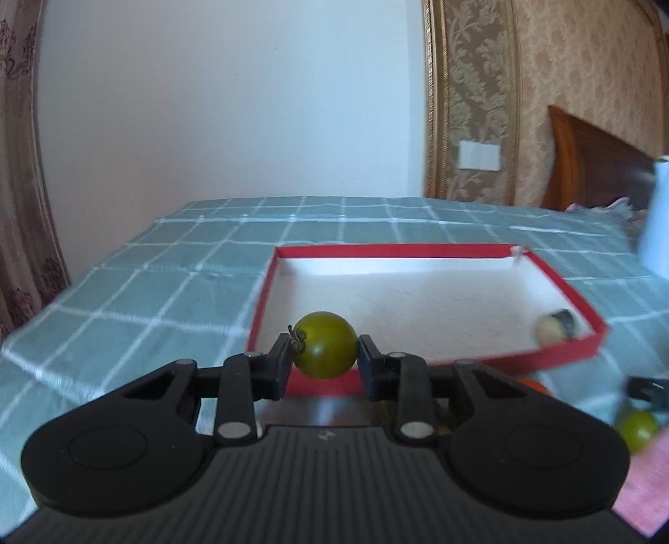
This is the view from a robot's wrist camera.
Question: Check the photo: how much farther is the surface at [461, 106] than the surface at [487, 245], in mm? Answer in JSON.
Answer: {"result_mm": 441}

Question: what is distance of the surface at [563, 167] to the camera
Give it in mm. Answer in JSON.
Answer: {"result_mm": 909}

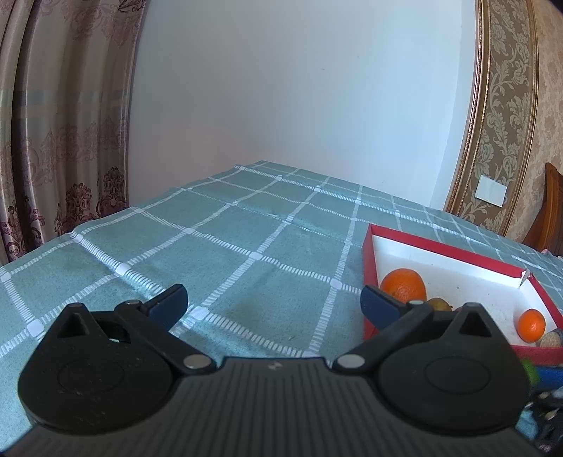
Question: what is distance of the surface at [301, 265] to the camera
Give it in mm. Answer in JSON.
Answer: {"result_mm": 279}

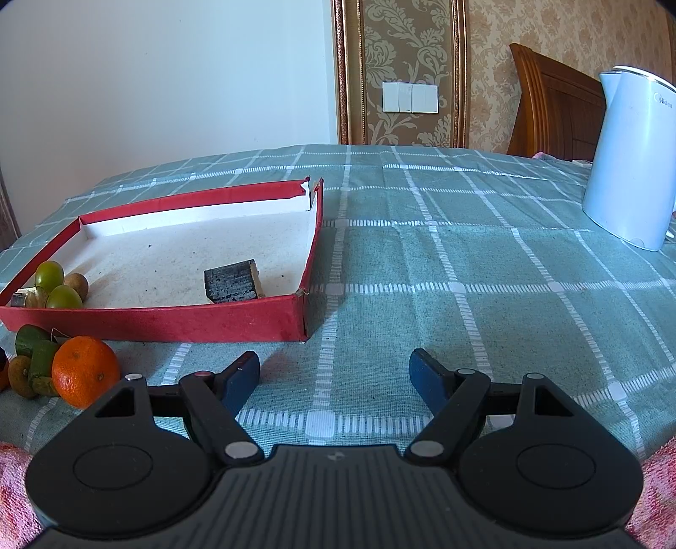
Question: what is distance of the surface at [279, 157] to the camera
Give it in mm. Answer in JSON.
Answer: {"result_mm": 549}

